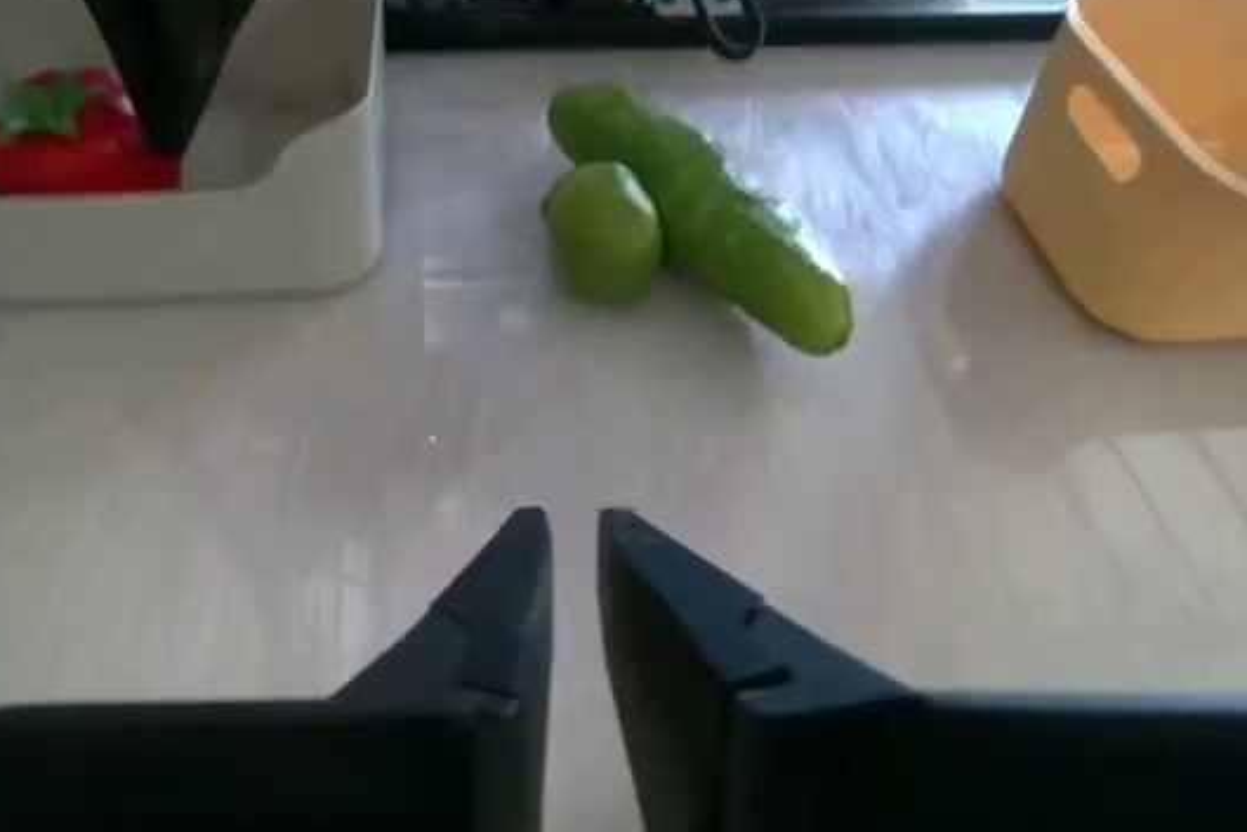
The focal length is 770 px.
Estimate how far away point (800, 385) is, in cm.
29.4
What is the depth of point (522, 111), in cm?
38.9
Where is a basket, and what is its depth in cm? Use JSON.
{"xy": [1130, 156], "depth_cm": 28.7}
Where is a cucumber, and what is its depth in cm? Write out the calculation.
Location: (731, 234)
Edges: (667, 258), (736, 178)
Size in the image = √((736 - 667)² + (258 - 178)²) = 106 px
Real size ≈ 3.9 cm
Distance from the camera = focal length · real size / size in the image = 770 · 3.9 / 106 = 28.3 cm
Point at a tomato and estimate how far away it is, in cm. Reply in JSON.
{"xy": [62, 147], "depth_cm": 27.6}
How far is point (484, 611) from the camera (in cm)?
7.3
